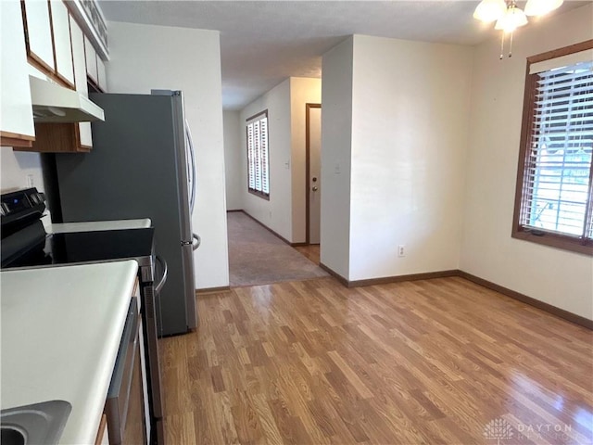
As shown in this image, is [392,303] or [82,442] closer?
[82,442]

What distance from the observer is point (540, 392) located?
2.01 meters

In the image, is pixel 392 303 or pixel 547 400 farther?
pixel 392 303

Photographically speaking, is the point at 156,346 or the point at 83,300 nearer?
the point at 83,300

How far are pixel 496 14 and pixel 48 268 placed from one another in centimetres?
280

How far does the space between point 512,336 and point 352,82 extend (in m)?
2.47

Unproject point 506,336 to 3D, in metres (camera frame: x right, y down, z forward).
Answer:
(1.52, 0.83, 2.63)

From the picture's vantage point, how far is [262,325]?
283cm

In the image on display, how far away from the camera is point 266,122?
249 inches

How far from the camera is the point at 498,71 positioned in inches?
134

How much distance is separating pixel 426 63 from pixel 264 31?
5.24 feet

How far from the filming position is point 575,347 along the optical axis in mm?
2494

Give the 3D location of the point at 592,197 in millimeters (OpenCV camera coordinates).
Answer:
(2187, -181, 2693)

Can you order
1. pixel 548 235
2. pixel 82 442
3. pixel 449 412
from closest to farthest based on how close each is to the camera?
pixel 82 442 → pixel 449 412 → pixel 548 235

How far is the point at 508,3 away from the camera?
241cm

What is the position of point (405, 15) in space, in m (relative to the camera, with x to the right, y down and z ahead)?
(0.85, -1.61, 2.84)

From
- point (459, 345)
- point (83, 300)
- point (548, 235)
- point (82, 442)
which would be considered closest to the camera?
point (82, 442)

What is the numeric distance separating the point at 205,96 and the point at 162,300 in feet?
5.94

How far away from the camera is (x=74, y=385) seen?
0.69m

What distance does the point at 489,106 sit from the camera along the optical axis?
3510mm

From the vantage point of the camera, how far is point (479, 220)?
12.3 feet

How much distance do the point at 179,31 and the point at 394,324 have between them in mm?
3004

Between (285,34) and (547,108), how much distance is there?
2286 millimetres
